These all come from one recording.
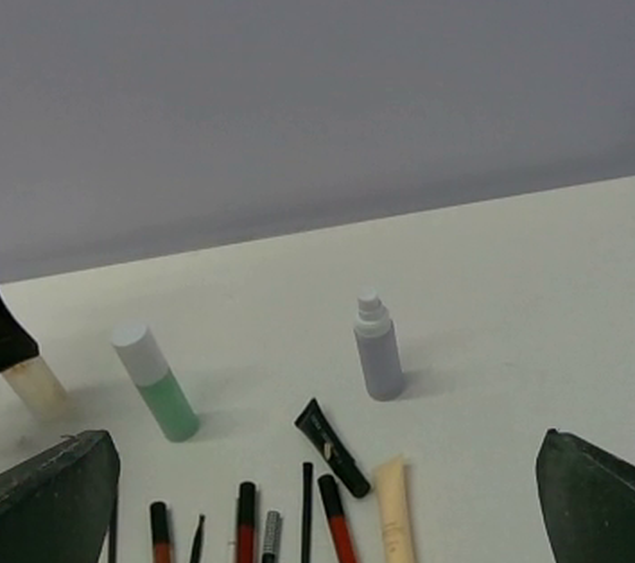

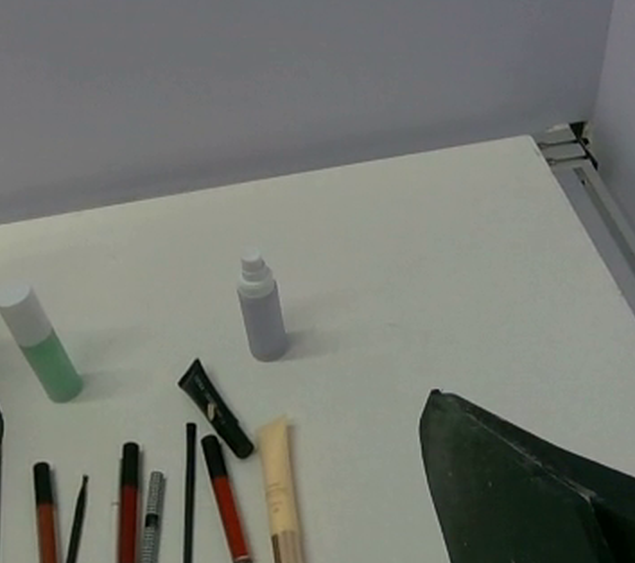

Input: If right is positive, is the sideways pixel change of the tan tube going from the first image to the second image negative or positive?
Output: negative
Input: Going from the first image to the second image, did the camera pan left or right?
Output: right
